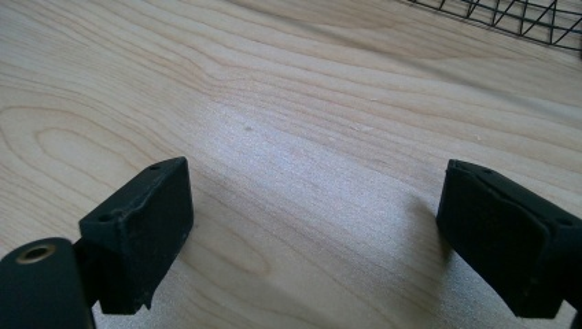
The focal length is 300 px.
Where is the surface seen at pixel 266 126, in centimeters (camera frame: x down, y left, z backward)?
(-1.5, 0.9, -11.7)

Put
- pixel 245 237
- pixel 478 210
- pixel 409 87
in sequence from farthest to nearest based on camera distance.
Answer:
1. pixel 409 87
2. pixel 245 237
3. pixel 478 210

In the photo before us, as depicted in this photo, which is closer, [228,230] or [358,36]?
[228,230]

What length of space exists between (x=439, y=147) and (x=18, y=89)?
6.82 inches

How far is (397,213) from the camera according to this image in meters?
0.10

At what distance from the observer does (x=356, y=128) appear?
0.12 metres

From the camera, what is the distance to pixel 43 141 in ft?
0.37

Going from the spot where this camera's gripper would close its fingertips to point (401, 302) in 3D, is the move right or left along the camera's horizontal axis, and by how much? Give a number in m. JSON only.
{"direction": "right", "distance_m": 0.025}

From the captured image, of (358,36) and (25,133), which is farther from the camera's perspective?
(358,36)

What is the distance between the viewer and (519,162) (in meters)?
0.11

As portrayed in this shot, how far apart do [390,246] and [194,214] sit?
0.07 m

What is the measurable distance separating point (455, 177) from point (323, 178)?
42 millimetres

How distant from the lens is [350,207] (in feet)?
0.34

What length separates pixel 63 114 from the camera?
0.391 feet

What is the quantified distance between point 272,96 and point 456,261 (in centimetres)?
8.9

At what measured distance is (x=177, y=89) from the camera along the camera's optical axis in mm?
125

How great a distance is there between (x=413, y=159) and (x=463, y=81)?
47 mm

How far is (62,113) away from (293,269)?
4.35 inches

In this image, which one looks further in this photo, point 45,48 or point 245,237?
point 45,48

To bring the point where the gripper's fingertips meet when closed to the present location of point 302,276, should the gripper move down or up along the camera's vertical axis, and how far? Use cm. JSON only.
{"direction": "down", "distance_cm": 2.8}

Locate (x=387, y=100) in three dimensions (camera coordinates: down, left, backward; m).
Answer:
(-0.026, -0.040, -0.123)

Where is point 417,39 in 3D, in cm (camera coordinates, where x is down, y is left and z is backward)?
(-5.9, -6.0, -13.9)

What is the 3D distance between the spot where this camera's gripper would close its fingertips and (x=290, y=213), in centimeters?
1.7

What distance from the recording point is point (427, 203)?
10.3 cm

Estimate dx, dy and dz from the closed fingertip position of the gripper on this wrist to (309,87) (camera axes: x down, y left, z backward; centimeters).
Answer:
(-3.9, 0.1, -1.4)

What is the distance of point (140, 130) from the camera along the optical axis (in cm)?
11.6

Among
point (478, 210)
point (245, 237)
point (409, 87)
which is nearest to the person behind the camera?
point (478, 210)
